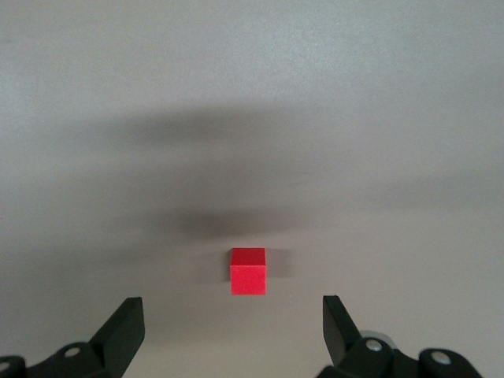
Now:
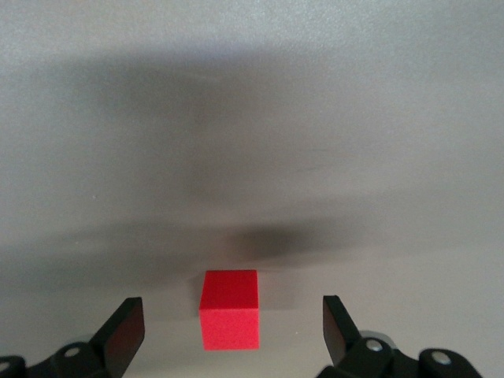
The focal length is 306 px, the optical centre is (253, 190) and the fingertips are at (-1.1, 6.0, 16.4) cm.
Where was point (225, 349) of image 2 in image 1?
[244, 294]
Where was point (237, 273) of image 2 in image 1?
[251, 249]
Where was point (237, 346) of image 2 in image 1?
[252, 292]
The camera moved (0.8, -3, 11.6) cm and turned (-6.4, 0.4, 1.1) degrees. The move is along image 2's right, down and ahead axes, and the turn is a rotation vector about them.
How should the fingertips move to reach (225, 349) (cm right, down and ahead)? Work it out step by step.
In image 1: (244, 294)
Lens distortion: small
With the camera's turn undone = (244, 294) rotated by (6.4, -0.4, -1.1) degrees = (244, 257)
Shift in y = 257 - 349 = -92 px
Pixels from centre = 257 - 190 = 67 px
Depth = (focal length * move down - pixels from centre * move ahead) / shift = (306 * (-3) - 67 * 11.6) / (-92) = (-918 - 777.2) / (-92) = -1695.2 / (-92) = 18.4 cm
Right of the camera = (x - centre x) * depth / focal length = (225 - 253) * 18.4 / 306 = -1.7 cm
Down from the camera = (y - centre y) * depth / focal length = (349 - 190) * 18.4 / 306 = 9.6 cm
From the fingertips = (right, down, depth) - fingertips = (-1.7, 9.6, 18.4) - (-1.1, 6.0, 16.4) = (-0.6, 3.6, 2.0) cm
Between the fingers? no
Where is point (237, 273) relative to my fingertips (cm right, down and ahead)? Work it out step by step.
In image 1: (251, 249)
Lens distortion: small
With the camera's turn undone = (251, 249) rotated by (6.4, -0.4, -1.1) degrees = (250, 214)
Shift in y = 214 - 273 = -59 px
Pixels from centre = 214 - 190 = 24 px
Depth = (focal length * move down - pixels from centre * move ahead) / shift = (306 * (-3) - 24 * 11.6) / (-59) = (-918 - 278.4) / (-59) = -1196.4 / (-59) = 20.3 cm
Right of the camera = (x - centre x) * depth / focal length = (237 - 253) * 20.3 / 306 = -1.1 cm
Down from the camera = (y - centre y) * depth / focal length = (273 - 190) * 20.3 / 306 = 5.5 cm
From the fingertips = (right, down, depth) - fingertips = (-1.1, 5.5, 20.3) - (-1.1, 6.0, 16.4) = (0.0, -0.5, 3.9) cm
Between the fingers? no
